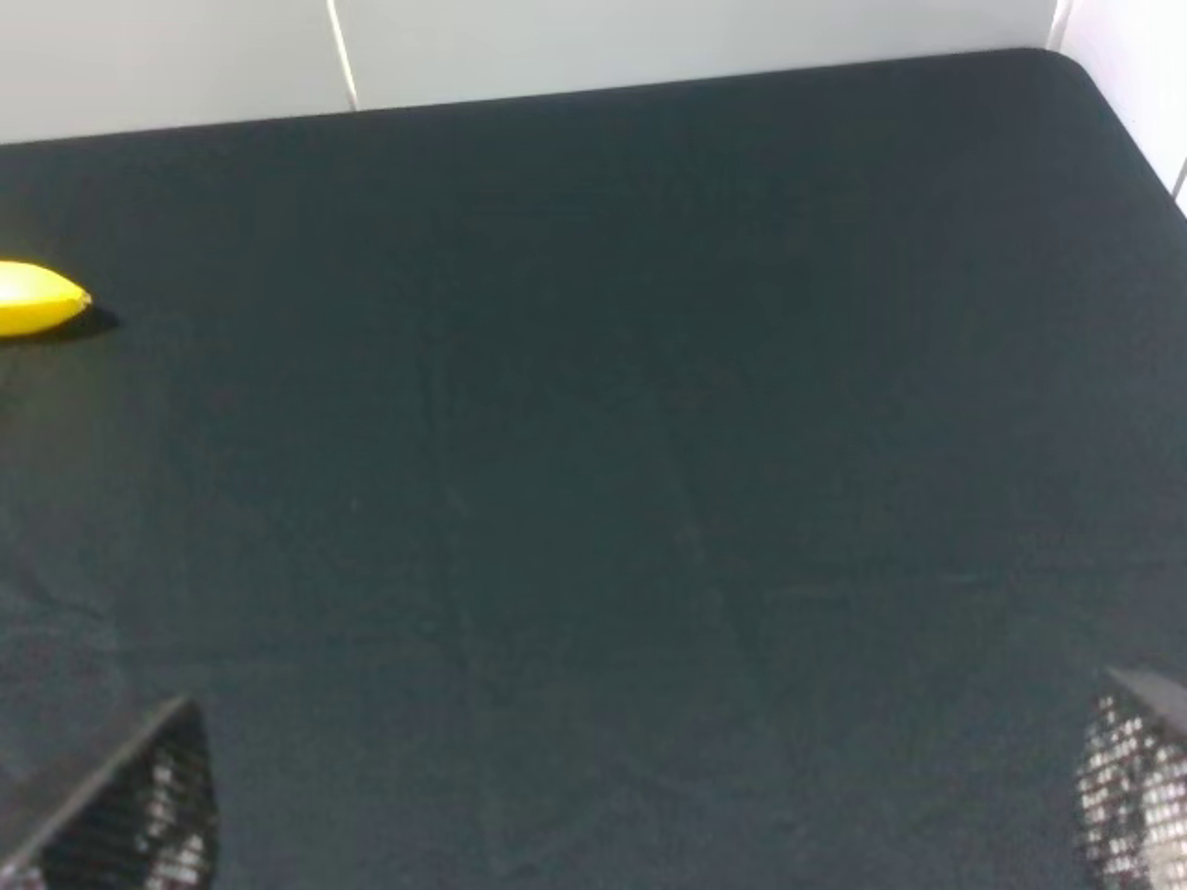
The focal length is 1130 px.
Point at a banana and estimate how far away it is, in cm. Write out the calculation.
Pixel: (39, 297)
Edge pixels: (45, 269), (45, 329)
Apparent size = 329 - 269 = 60 px
Physical size ≈ 2.8 cm
Distance = focal length · physical size / apparent size = 1130 · 2.8 / 60 = 52.7 cm
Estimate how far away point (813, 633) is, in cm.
41.7
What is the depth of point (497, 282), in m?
0.558
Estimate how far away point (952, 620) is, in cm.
41.7
